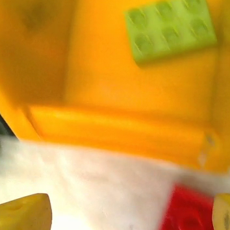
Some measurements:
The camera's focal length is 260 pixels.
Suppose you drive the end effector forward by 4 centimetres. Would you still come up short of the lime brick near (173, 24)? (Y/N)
Y

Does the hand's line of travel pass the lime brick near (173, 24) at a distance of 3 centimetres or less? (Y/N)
N

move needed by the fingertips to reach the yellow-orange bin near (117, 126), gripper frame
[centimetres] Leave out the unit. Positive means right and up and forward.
(-0.7, 0.9, 4.2)

